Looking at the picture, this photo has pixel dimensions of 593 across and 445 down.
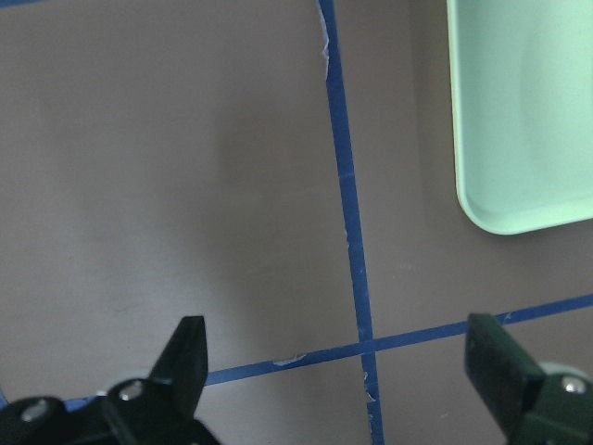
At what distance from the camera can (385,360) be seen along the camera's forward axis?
0.983 ft

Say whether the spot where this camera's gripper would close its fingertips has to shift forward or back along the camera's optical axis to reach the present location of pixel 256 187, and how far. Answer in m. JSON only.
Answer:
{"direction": "forward", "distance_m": 0.093}

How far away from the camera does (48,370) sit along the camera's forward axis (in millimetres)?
273

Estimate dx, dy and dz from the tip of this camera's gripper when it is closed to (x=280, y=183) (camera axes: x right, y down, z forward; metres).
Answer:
(-0.025, -0.061, 0.094)

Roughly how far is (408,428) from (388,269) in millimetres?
132

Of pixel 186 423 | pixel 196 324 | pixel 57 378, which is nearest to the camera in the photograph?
pixel 186 423

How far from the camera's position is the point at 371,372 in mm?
301

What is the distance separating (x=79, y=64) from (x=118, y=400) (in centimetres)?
18.9

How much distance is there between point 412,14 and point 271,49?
0.078 meters

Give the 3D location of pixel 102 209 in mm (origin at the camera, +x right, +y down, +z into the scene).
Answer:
(-115, -6, 246)

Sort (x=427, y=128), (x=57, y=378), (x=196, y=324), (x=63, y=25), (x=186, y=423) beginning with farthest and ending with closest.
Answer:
(x=57, y=378) > (x=427, y=128) > (x=63, y=25) > (x=196, y=324) > (x=186, y=423)

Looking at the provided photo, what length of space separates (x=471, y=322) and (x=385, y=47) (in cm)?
16.0

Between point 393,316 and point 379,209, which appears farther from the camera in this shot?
point 393,316

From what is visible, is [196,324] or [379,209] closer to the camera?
[196,324]

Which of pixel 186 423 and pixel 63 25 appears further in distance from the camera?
pixel 63 25

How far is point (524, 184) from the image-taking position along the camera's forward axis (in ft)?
0.881

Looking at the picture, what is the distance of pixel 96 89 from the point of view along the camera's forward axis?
0.227m

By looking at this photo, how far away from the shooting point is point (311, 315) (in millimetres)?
282

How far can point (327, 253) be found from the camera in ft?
0.885

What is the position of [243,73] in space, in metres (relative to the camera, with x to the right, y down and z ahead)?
(-0.033, -0.079, 0.232)

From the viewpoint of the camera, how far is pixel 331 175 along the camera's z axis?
0.255 metres

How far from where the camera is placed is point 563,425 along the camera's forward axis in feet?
0.275

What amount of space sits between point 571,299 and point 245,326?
0.226 meters

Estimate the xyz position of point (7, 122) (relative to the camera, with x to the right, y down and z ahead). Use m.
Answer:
(-0.155, -0.052, 0.226)

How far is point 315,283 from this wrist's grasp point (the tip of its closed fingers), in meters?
0.116

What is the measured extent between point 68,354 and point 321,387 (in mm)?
166

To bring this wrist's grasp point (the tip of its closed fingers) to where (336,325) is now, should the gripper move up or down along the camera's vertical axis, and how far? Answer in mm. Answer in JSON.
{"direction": "down", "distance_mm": 31}
